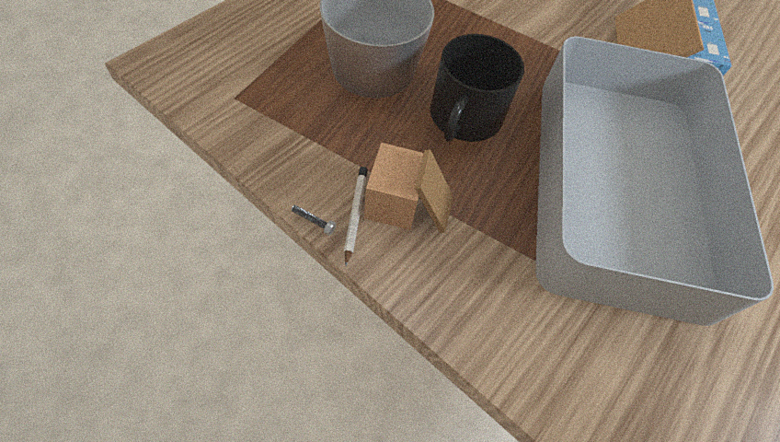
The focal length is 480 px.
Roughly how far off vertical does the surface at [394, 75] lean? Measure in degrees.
9
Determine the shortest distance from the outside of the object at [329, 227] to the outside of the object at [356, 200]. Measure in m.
0.012
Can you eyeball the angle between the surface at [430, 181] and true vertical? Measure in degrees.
28
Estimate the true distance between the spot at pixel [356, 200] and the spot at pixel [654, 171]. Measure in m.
0.354
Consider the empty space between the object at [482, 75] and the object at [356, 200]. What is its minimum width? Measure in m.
0.091
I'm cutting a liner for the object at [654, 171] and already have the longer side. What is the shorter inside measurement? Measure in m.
0.184
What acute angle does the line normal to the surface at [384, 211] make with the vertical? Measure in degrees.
90
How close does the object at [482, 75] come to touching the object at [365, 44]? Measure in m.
0.025
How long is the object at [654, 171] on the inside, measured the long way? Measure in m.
0.303
